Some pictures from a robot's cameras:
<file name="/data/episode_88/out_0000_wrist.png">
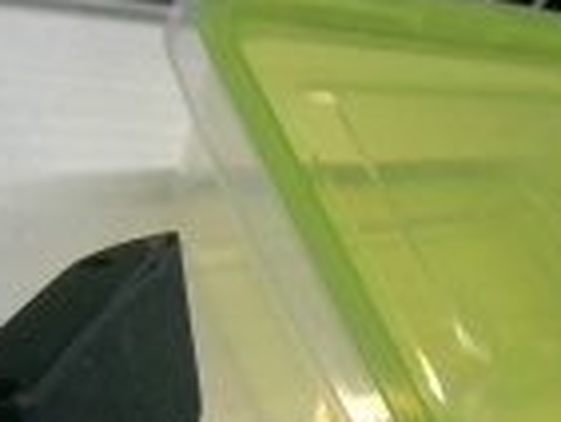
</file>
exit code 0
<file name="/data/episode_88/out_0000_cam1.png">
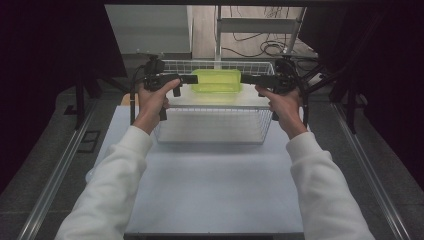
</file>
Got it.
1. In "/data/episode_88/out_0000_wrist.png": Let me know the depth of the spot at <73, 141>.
Roughly 0.445 m
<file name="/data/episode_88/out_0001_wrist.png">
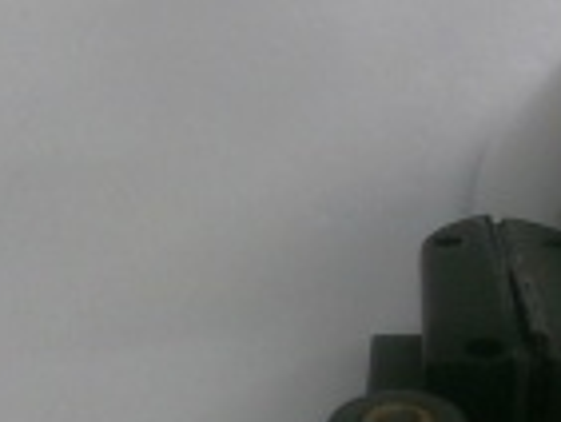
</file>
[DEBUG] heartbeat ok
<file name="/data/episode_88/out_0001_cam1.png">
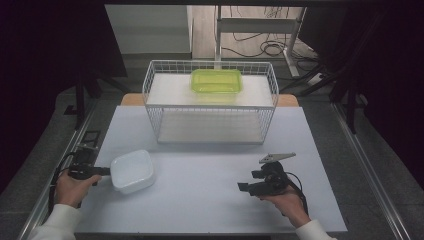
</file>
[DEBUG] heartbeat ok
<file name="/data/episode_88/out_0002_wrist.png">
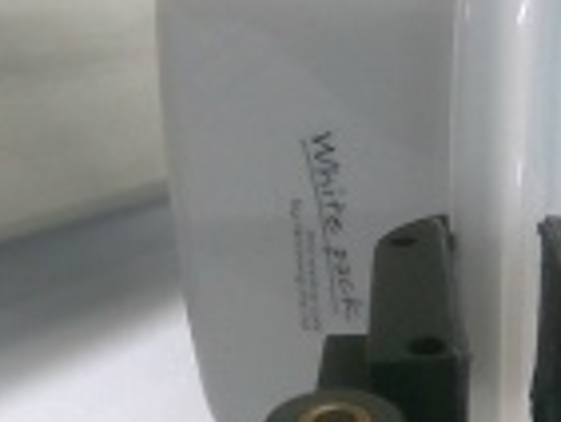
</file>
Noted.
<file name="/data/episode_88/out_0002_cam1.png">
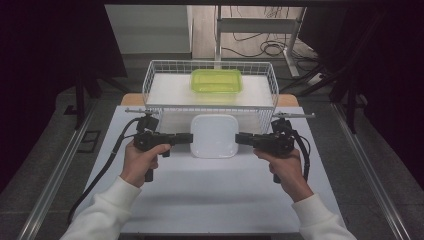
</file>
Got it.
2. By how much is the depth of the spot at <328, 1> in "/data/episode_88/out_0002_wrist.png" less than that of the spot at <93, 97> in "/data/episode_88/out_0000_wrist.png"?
0.333 m
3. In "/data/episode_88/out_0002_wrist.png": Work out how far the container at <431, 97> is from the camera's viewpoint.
Roughly 0.125 m
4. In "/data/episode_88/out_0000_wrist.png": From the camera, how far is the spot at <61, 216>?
Roughly 0.414 m
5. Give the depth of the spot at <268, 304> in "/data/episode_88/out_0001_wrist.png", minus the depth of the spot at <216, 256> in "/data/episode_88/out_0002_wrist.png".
-0.044 m
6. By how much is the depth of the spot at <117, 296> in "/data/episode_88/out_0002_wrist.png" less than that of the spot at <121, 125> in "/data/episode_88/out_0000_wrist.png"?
0.112 m
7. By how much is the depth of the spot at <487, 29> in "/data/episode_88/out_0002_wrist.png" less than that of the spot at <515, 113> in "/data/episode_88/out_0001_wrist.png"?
0.031 m
